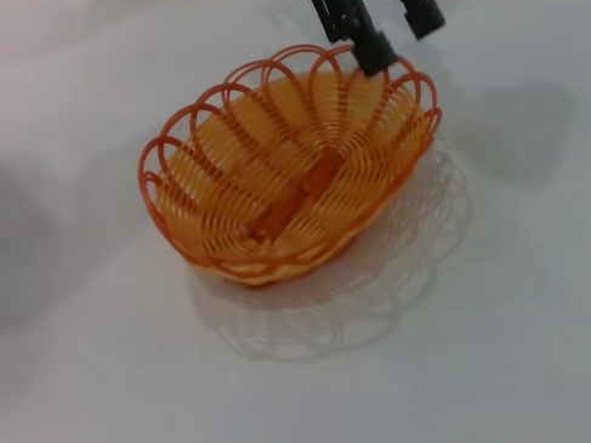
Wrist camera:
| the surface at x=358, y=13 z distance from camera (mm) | 383 |
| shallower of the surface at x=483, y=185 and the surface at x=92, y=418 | surface at x=92, y=418 |
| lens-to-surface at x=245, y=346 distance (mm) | 358 |
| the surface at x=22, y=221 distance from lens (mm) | 438 |
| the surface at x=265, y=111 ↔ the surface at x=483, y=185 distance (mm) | 154 |
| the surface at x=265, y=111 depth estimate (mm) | 487 |
